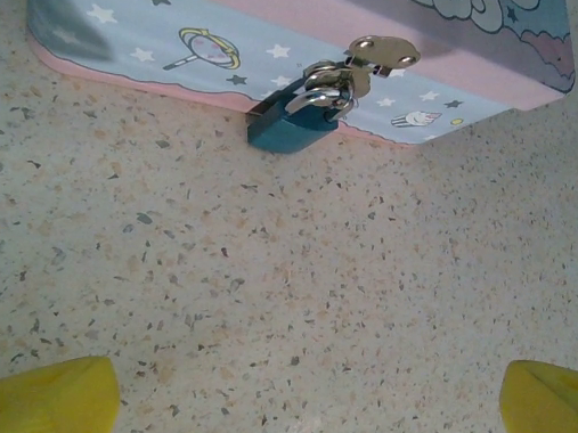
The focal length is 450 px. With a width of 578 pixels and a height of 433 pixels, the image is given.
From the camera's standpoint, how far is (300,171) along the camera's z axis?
7.05 inches

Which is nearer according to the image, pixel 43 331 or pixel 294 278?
pixel 43 331

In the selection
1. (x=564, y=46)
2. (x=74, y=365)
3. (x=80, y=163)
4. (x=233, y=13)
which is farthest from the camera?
(x=564, y=46)

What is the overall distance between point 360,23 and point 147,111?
0.078 meters

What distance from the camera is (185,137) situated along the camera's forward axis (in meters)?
0.156

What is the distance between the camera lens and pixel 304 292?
17.1cm

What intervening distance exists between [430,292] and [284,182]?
9.0 centimetres

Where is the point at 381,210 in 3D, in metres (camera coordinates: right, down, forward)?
(0.042, -0.003, 0.199)

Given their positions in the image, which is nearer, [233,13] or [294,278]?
[233,13]

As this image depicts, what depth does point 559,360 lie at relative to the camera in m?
0.254

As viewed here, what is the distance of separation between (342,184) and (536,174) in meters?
0.158

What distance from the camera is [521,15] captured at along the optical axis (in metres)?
0.145

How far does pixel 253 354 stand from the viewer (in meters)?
0.156

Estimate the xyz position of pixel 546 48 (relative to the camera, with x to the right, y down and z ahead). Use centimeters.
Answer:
(8.9, -5.8, 15.0)

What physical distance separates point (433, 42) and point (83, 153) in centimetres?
10.8

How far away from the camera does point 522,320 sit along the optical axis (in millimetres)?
241

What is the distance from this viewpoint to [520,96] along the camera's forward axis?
153mm

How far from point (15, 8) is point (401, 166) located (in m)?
0.160

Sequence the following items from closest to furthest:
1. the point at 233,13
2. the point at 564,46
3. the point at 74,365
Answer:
the point at 74,365
the point at 233,13
the point at 564,46

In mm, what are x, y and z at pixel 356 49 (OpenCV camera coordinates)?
(18, -45, 120)

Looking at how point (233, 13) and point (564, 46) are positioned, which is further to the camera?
point (564, 46)

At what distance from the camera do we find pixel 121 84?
14.6 cm

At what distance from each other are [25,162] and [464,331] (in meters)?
0.197
